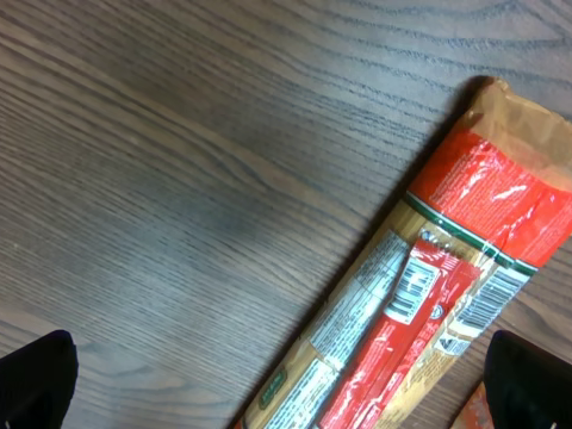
(1) What's the camera's distance to the spot at x=31, y=244? I need it in mm. Use a full sentence.
Solution: Judging by eye, the spot at x=31, y=244 is 226 millimeters from the camera.
(2) Which one is less deep in the scene, the spot at x=82, y=298 or the spot at x=380, y=362? Use a full sentence.
Solution: Of the two, the spot at x=82, y=298 and the spot at x=380, y=362, the one nearest the camera is the spot at x=380, y=362.
(3) is the camera less than 500 millimeters away from the spot at x=210, y=291
Solution: yes
(4) Less than 300 millimeters between the lens and the spot at x=350, y=360?
Solution: yes
